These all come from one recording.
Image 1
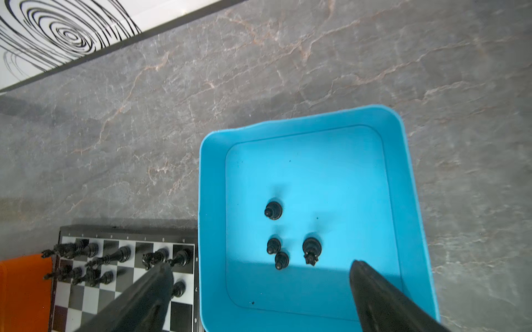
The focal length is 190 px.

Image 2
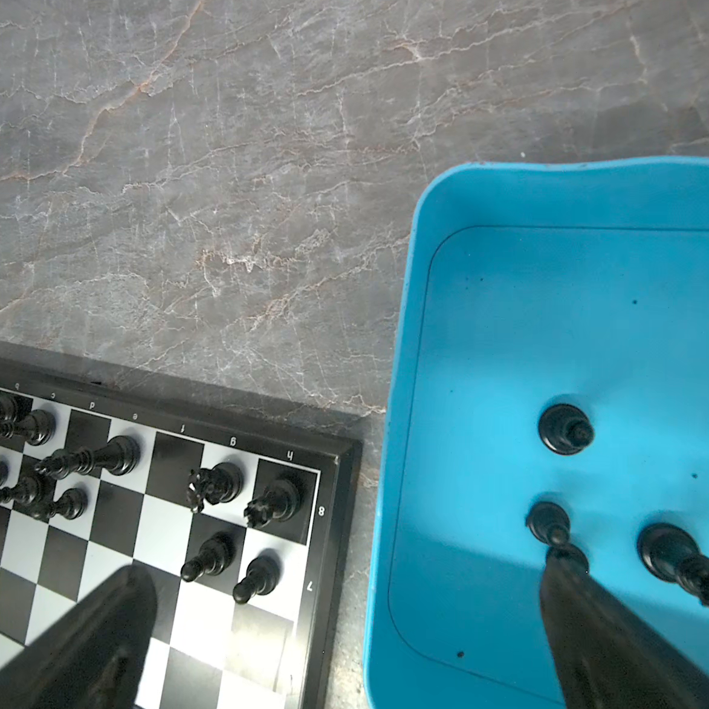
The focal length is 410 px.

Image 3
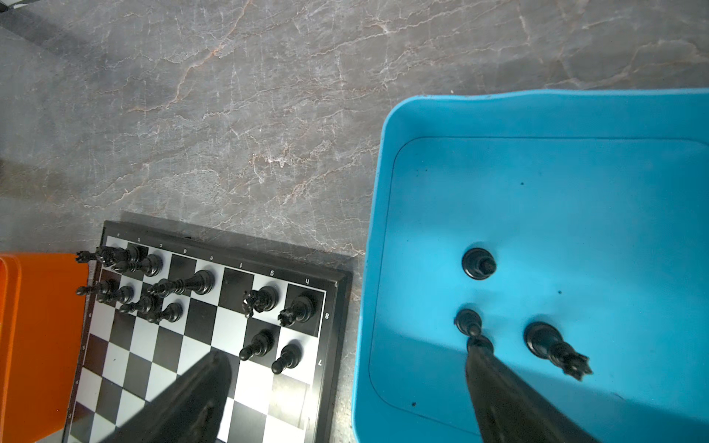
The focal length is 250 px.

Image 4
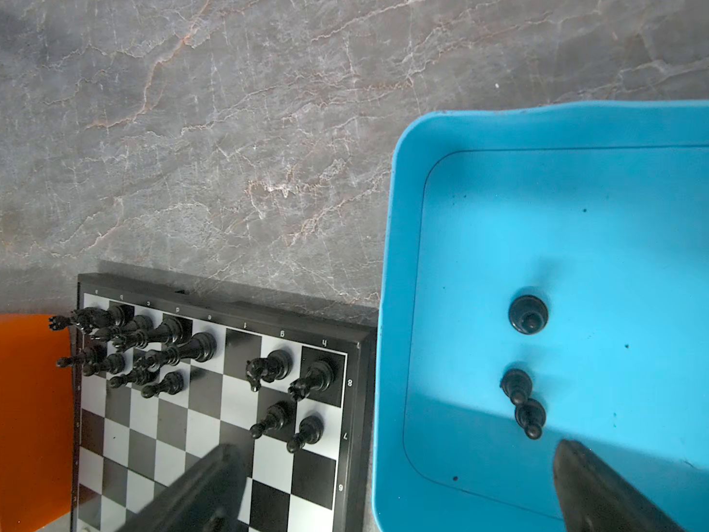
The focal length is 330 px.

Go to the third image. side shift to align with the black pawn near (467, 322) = right: 0.079 m
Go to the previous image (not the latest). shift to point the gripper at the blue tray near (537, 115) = right: 0.107 m and up: 0.075 m
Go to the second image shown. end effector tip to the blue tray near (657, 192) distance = 0.155 m
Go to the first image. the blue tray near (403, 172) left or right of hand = right
